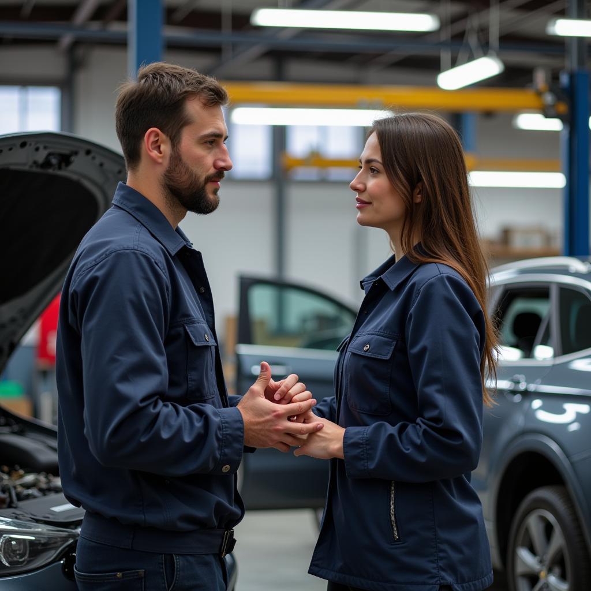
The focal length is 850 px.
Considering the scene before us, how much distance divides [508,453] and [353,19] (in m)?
4.56

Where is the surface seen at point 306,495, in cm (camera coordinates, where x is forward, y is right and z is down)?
(486, 6, 115)

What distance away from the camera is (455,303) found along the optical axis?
1767mm

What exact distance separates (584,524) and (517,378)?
0.77 meters

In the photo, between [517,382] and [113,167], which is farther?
[517,382]

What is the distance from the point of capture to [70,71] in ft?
47.9

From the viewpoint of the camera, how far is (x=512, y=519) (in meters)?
4.02

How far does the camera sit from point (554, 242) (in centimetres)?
1583

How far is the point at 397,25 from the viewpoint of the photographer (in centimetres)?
742

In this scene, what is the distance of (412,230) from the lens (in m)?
1.96

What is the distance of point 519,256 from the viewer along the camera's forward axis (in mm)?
15836

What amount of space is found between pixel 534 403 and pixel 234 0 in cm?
1043

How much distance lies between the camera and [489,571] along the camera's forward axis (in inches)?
72.5

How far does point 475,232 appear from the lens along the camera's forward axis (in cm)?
196

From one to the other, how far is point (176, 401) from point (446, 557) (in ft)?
2.11

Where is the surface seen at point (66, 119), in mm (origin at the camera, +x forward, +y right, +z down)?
(14531, -3935, -3024)

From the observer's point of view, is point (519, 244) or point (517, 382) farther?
point (519, 244)

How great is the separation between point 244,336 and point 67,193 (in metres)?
2.50

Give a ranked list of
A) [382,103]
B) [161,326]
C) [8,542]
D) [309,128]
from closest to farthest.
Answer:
[161,326] < [8,542] < [382,103] < [309,128]

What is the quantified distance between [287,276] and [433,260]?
13688 millimetres

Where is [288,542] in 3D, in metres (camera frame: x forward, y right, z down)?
(5.56, -0.05, 1.62)

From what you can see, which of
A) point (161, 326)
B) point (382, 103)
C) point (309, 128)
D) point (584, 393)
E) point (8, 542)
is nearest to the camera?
point (161, 326)

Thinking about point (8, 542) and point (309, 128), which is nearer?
point (8, 542)
